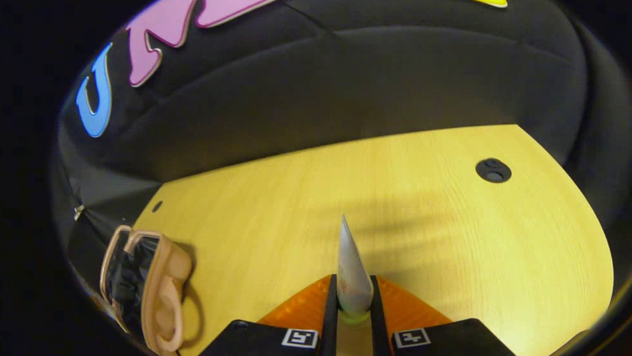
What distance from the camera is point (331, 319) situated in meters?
0.074

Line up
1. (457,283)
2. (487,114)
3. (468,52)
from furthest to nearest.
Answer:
(487,114) → (468,52) → (457,283)

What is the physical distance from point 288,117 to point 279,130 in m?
0.043

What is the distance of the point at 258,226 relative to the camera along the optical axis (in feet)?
0.990

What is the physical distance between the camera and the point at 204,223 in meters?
0.362

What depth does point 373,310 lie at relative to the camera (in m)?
0.079

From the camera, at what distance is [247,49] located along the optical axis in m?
0.230

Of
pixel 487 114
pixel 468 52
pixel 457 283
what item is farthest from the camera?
pixel 487 114

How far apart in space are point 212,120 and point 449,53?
429 millimetres

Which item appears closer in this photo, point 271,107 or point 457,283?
point 457,283

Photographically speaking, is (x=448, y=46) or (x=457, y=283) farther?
(x=448, y=46)

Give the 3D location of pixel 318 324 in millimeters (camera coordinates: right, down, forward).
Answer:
(-3, 74, 69)

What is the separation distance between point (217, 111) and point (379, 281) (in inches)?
15.18

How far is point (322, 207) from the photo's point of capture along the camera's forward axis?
284mm

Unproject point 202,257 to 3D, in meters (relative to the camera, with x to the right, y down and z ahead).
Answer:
(-0.207, 0.150, 0.291)

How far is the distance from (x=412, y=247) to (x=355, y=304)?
133 mm

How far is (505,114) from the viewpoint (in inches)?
9.45

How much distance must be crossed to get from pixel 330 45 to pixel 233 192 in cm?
35.0

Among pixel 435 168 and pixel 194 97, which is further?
pixel 194 97

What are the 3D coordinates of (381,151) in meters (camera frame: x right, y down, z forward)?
(0.110, -0.053, 0.331)

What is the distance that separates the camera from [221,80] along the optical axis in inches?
10.79

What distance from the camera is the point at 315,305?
0.290 ft
